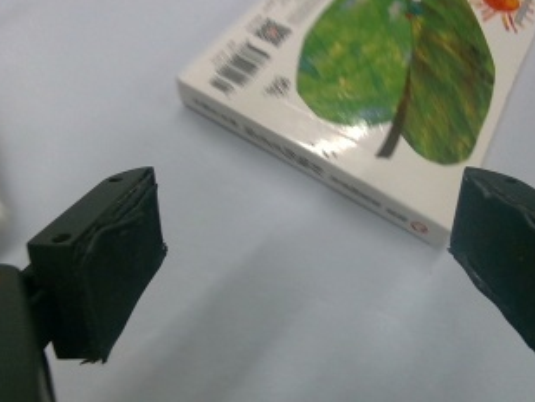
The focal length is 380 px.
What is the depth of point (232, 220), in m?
0.153
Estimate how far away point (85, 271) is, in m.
0.067
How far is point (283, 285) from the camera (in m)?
0.144
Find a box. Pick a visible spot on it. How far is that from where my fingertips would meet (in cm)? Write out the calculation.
Where the fingertips would meet: at (316, 219), depth: about 11.4 cm
Box: at (355, 77), depth: about 17.0 cm
Forward = object depth - fingertip depth = 17.0 - 11.4 = 5.6 cm
Right of the fingertips: about 2.3 cm
Down from the fingertips: about -6.1 cm
Distance = sqrt(forward^2 + right^2 + down^2) = sqrt(5.6^2 + 2.3^2 + (-6.1)^2) = 8.6 cm
